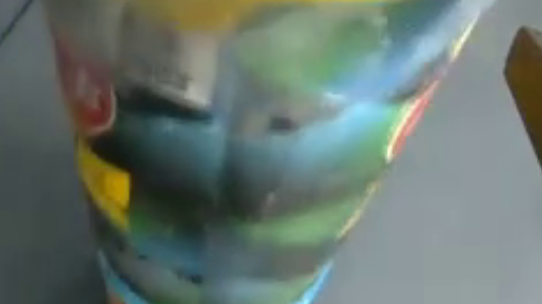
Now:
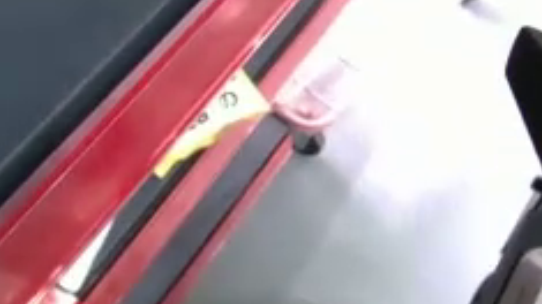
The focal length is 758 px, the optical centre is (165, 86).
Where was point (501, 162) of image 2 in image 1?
out of view
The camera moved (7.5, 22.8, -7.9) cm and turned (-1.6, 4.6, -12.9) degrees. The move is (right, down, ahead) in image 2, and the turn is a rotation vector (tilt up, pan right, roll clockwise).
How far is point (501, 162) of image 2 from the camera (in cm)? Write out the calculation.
Same point in image 1: out of view, so can't triangulate
Depth ≈ 141.8 cm
